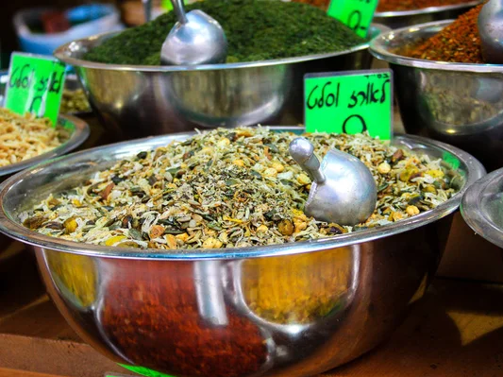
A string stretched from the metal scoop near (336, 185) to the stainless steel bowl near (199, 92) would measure 31 cm.
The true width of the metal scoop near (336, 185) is 6 cm.
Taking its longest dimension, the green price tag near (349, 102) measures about 9 cm.
